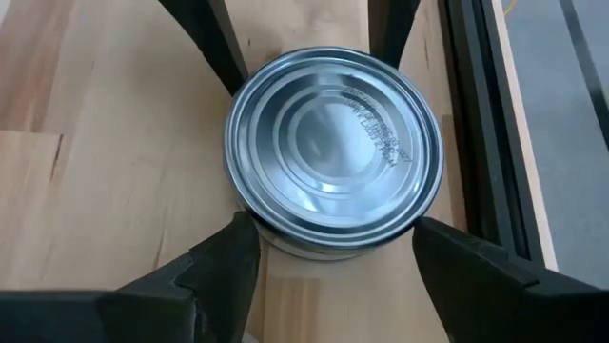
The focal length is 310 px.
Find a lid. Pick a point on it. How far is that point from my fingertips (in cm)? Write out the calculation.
Where the fingertips would meet: at (338, 227), depth ≈ 10.9 cm
Lid: at (335, 155), depth ≈ 10.8 cm
Ahead = object depth − fingertip depth = 10.8 − 10.9 = -0.1 cm
Right of the fingertips ≈ -0.1 cm
Down from the fingertips ≈ -2.5 cm
Total distance = √(ahead² + right² + down²) = √((-0.1)² + (-0.1)² + (-2.5)²) = 2.5 cm
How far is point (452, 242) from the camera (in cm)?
8.1
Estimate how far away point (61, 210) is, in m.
0.127
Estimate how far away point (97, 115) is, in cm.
14.2
